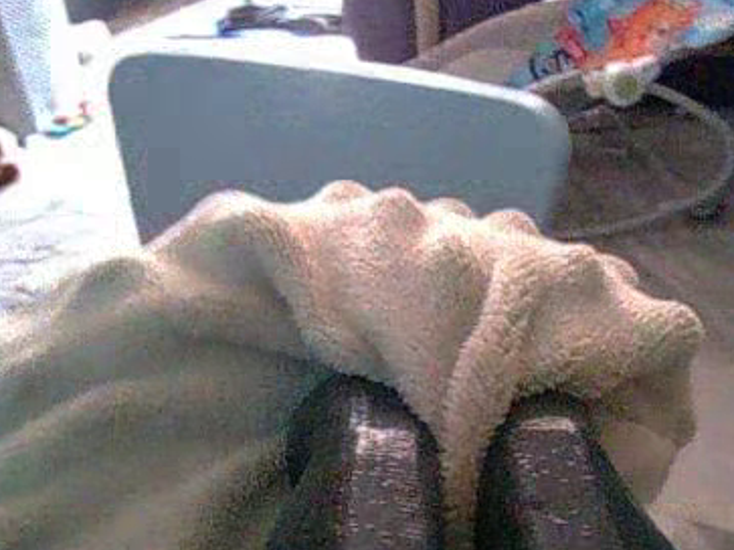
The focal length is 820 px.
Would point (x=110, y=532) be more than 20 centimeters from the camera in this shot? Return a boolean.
False
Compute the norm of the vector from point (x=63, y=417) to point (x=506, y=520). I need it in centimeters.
About 6.8 centimeters apart.
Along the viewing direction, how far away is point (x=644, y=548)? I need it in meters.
I'd estimate 0.063 meters.
